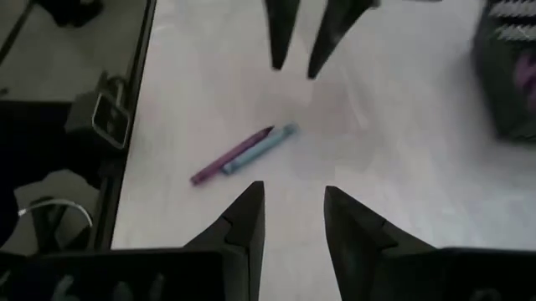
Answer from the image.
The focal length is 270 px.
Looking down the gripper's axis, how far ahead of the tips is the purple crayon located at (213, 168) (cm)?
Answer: Around 13.0 cm.
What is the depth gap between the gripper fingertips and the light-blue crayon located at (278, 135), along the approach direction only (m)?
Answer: Around 0.151 m.
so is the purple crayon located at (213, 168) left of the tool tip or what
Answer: Yes.
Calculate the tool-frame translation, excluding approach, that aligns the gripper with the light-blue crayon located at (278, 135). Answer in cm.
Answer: Left by 0.3 cm; down by 2.0 cm.
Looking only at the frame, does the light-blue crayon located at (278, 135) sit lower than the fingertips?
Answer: No.
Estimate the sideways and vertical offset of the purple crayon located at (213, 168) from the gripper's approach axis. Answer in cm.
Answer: Left by 6.2 cm; down by 4.5 cm.
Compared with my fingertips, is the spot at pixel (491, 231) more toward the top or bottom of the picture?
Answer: Bottom.
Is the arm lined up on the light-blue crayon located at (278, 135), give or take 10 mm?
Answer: No.
